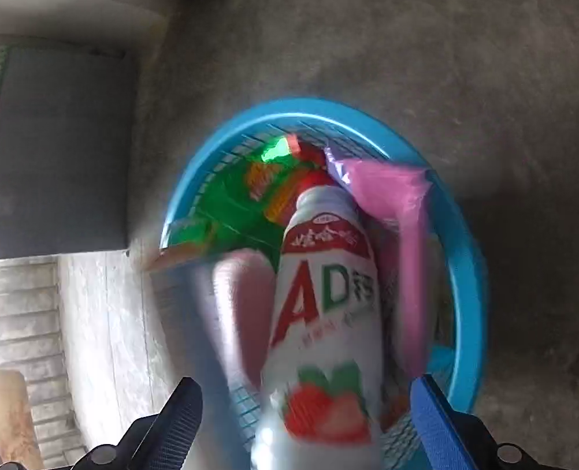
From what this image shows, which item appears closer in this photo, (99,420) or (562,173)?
(562,173)

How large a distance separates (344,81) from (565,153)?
10.60 inches

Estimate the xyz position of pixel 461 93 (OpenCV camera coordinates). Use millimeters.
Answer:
(170, -151, 312)

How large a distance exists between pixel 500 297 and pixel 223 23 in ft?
2.168

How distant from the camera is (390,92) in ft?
1.211

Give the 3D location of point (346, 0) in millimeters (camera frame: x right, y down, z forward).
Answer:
(72, -327, 408)

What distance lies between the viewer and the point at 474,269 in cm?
11.7

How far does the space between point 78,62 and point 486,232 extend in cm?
99.6

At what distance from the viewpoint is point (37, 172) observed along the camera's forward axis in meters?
0.700

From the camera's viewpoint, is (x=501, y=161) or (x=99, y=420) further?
(x=99, y=420)

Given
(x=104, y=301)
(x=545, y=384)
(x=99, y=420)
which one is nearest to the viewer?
(x=545, y=384)

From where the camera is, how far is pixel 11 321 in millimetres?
1626

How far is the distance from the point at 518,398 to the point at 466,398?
22.5 cm

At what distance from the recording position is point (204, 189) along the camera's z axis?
0.255 meters

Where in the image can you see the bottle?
(326, 343)

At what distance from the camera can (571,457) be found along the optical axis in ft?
0.688

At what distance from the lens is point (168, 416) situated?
0.086m

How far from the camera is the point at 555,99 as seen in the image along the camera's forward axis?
24.5cm
